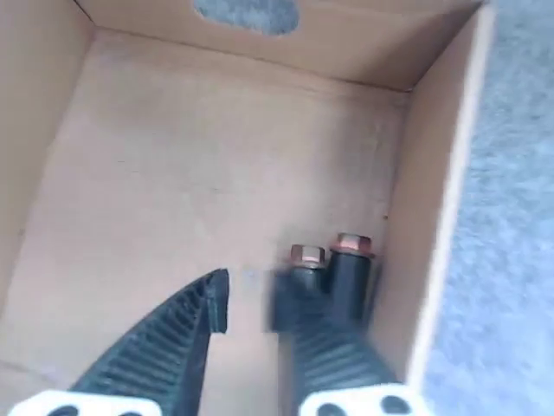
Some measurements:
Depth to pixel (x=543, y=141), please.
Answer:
19.4 centimeters
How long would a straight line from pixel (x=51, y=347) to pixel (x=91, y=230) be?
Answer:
6.2 centimeters
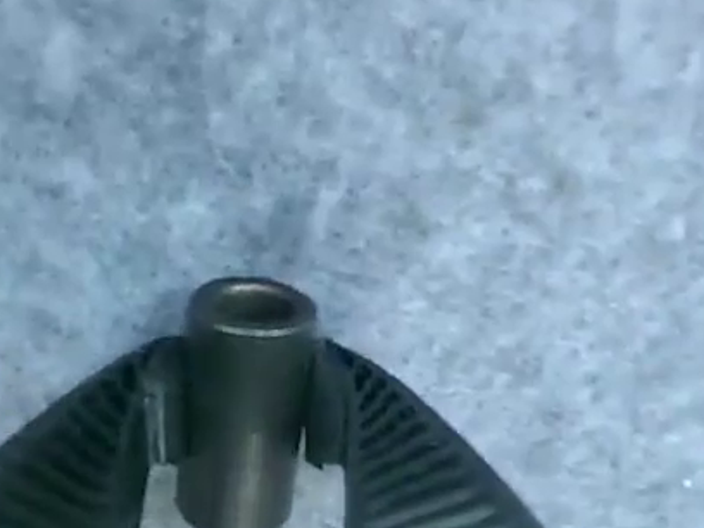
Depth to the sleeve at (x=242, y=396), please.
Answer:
10.3 centimeters
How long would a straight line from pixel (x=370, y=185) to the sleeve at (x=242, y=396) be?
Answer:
3.2 centimeters
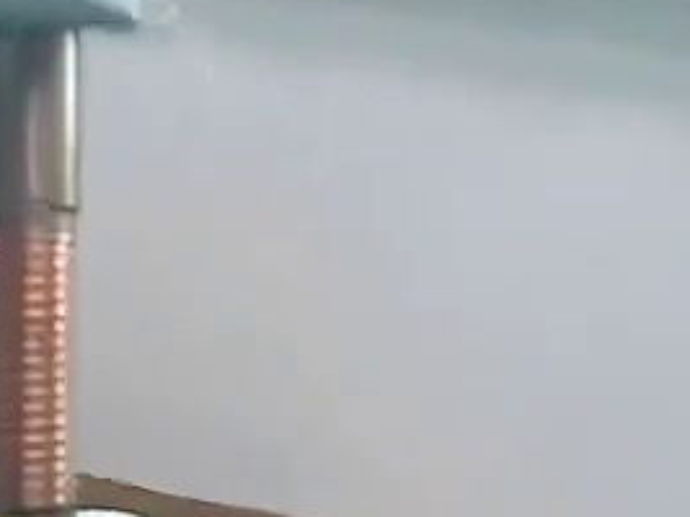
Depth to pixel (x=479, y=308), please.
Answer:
45.1 centimeters
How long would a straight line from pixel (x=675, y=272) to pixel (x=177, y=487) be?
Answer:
21.2 centimeters
